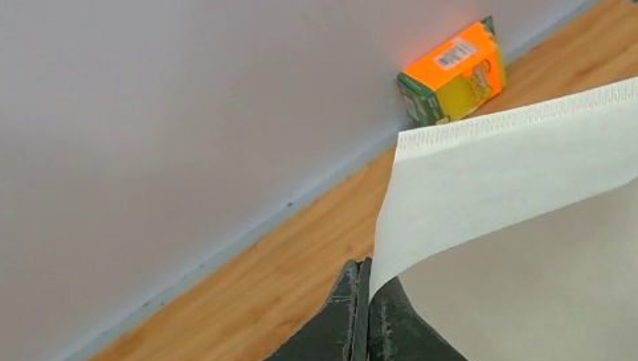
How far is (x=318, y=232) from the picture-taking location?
2.390ft

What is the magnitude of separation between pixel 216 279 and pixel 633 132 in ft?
2.114

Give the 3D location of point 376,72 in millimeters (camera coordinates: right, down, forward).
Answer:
(75, -138, 733)

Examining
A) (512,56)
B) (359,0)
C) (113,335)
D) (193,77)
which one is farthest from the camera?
(512,56)

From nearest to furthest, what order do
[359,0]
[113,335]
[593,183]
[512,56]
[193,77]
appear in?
[593,183] → [193,77] → [359,0] → [113,335] → [512,56]

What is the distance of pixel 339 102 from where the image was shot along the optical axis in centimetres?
73.2

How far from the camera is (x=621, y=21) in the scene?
2.571 feet

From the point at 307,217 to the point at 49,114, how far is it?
32.0 cm

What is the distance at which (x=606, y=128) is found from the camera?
5.84 inches

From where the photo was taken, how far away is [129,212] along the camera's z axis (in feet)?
2.197

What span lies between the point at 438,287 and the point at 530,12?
2.488 feet

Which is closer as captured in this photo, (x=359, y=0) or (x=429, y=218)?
(x=429, y=218)

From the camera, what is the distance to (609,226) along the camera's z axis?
14.6cm

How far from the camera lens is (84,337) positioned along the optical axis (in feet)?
2.421

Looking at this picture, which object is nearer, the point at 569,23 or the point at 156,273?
the point at 156,273

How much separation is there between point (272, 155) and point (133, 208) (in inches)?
6.83

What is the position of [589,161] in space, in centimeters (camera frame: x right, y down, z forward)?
(6.7, -0.5, 13.6)

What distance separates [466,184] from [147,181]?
0.564 m

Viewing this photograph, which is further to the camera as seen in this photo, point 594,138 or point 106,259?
point 106,259

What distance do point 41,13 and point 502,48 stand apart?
584 mm

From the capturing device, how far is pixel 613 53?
751 millimetres

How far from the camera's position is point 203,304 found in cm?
71.8

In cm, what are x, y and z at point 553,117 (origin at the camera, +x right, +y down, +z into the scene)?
(7.0, -1.9, 16.4)
